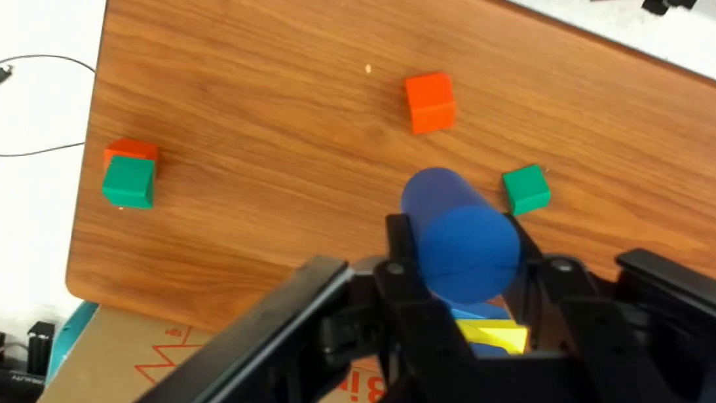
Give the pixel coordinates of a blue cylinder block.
x=470, y=253

